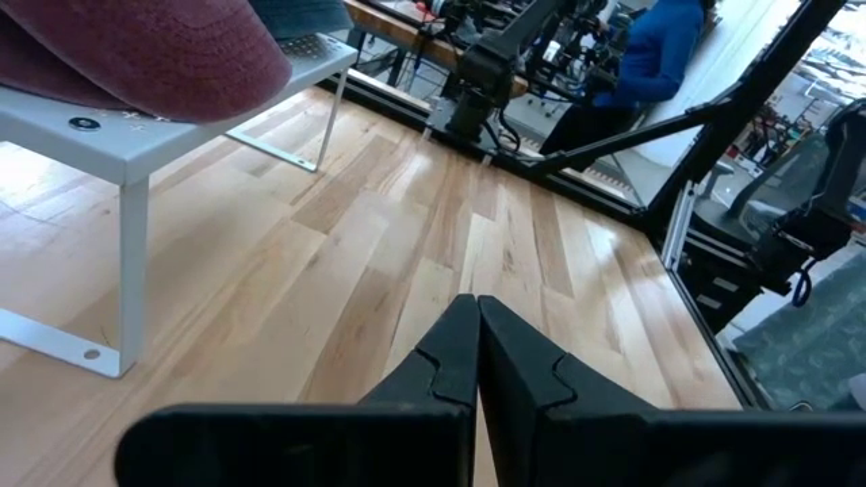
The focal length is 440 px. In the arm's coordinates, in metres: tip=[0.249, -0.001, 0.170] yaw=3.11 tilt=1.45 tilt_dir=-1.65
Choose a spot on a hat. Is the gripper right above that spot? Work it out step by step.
Hat: at (184, 58)
Going straight down, the gripper lands: below the image
Error right in the image ≈ -0.130 m
Error up in the image ≈ 0.113 m
Image right, in the arm's axes = (cos(yaw), sin(yaw)) = (cos(3.11), sin(3.11)) = (-1.000, 0.032)
Image up, in the arm's axes = (-sin(yaw), cos(yaw)) = (-0.032, -1.000)
Move = error right · image right + error up · image up = -0.130 · (-1.000, 0.032) + 0.113 · (-0.032, -1.000) = (0.126, -0.117) m
Goal = tip + move = (0.249, -0.001) + (0.126, -0.117) = (0.375, -0.118) m
Distance to move = √(0.126² + (-0.117)²) = 0.172 m
Lined up (within 0.02 m)? 0.172 ≥ 0.02, so no
